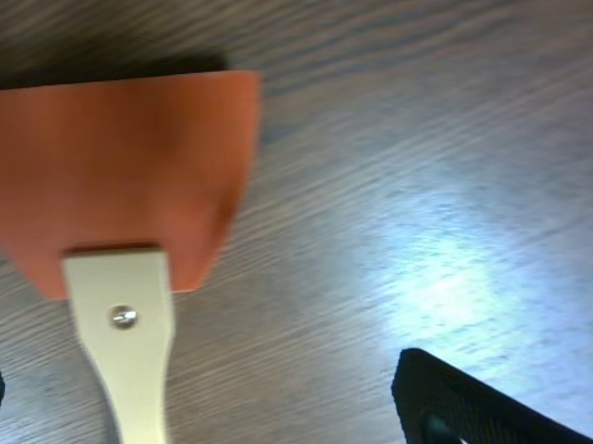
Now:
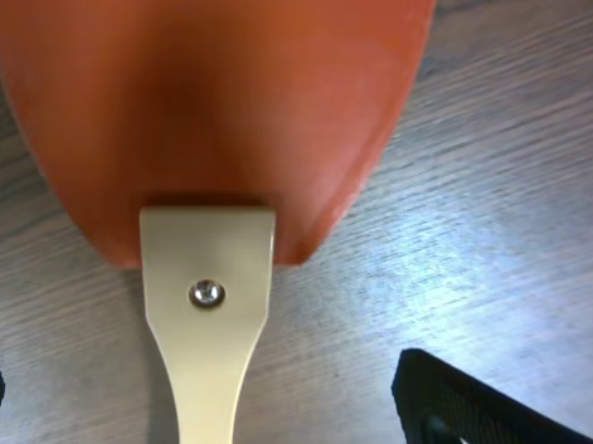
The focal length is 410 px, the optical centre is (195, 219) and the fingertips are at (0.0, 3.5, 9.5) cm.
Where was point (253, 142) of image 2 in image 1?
[140, 202]
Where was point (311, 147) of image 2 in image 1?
[184, 202]
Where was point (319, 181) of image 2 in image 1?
[197, 226]
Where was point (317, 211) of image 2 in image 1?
[200, 249]
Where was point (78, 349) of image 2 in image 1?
[39, 364]
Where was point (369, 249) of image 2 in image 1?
[258, 273]
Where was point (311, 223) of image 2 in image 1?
[197, 257]
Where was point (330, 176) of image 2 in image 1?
[206, 222]
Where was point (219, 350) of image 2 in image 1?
[140, 359]
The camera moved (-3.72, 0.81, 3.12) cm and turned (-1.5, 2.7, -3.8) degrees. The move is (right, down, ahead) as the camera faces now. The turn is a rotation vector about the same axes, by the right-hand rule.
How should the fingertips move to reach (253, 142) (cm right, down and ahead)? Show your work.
In image 1: (140, 202)
Lens distortion: small
Without the rotation = (140, 202) rotated by (1.5, -2.7, 3.8) degrees = (122, 187)
Parallax in x = 122 - 253 = -131 px
Pixels from centre = 122 - 195 = -73 px
Depth = (focal length * move right - pixels from centre * move ahead) / parallax = (410 * (-3.72) - (-73) * 3.12) / (-131) = (-1525.2 - (-227.76)) / (-131) = -1297.44 / (-131) = 9.9 cm
Right of the camera = (x - centre x) * depth / focal length = (253 - 195) * 9.9 / 410 = 1.4 cm
Down from the camera = (y - centre y) * depth / focal length = (142 - 219) * 9.9 / 410 = -1.9 cm
From the fingertips = (right, down, depth) - fingertips = (1.4, -1.9, 9.9) - (0.0, 3.5, 9.5) = (1.4, -5.4, 0.4) cm
Between the fingers? no
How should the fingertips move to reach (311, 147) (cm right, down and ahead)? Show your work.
In image 1: (184, 202)
Lens distortion: small
Without the rotation = (184, 202) rotated by (1.5, -2.7, 3.8) degrees = (166, 190)
Parallax in x = 166 - 311 = -145 px
Pixels from centre = 166 - 195 = -29 px
Depth = (focal length * move right - pixels from centre * move ahead) / parallax = (410 * (-3.72) - (-29) * 3.12) / (-145) = (-1525.2 - (-90.48)) / (-145) = -1434.72 / (-145) = 9.9 cm
Right of the camera = (x - centre x) * depth / focal length = (311 - 195) * 9.9 / 410 = 2.8 cm
Down from the camera = (y - centre y) * depth / focal length = (147 - 219) * 9.9 / 410 = -1.7 cm
From the fingertips = (right, down, depth) - fingertips = (2.8, -1.7, 9.9) - (0.0, 3.5, 9.5) = (2.8, -5.2, 0.4) cm
Between the fingers? no
